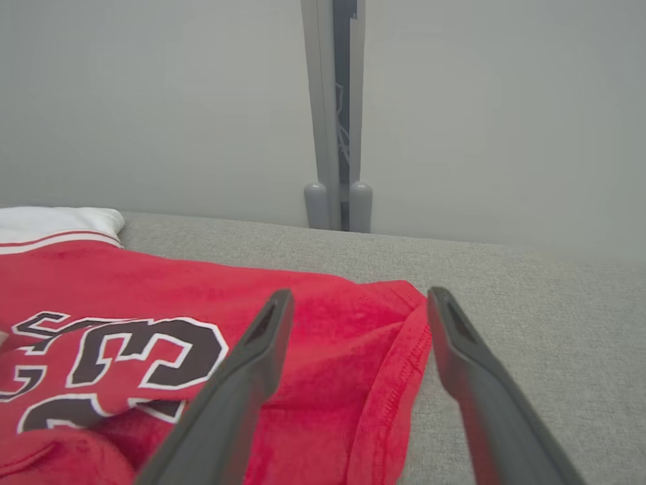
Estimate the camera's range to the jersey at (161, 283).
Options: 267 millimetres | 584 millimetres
267 millimetres
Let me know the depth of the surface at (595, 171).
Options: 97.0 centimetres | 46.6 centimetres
46.6 centimetres
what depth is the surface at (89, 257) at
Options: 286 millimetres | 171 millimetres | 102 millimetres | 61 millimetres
286 millimetres
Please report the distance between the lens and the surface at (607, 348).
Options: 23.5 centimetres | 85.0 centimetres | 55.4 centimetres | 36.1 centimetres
23.5 centimetres
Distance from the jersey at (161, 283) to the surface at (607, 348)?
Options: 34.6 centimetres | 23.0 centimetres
34.6 centimetres
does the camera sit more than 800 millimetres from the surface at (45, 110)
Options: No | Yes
No
